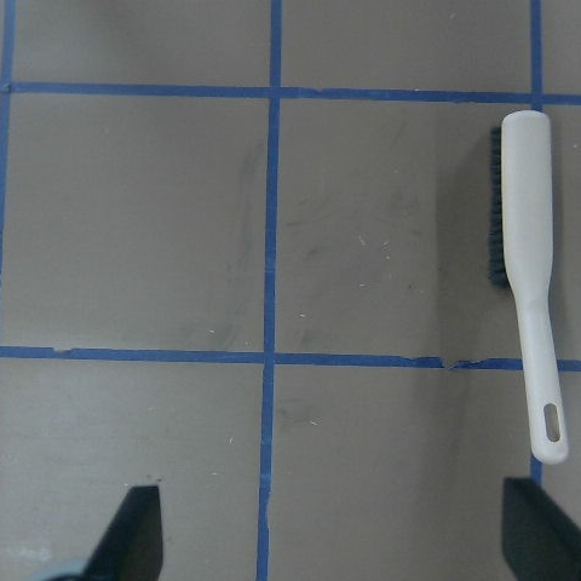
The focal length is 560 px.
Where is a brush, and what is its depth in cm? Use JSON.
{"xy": [521, 160], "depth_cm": 44.7}
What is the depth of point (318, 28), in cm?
50.3
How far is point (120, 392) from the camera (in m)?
0.494
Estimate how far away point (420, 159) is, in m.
0.499
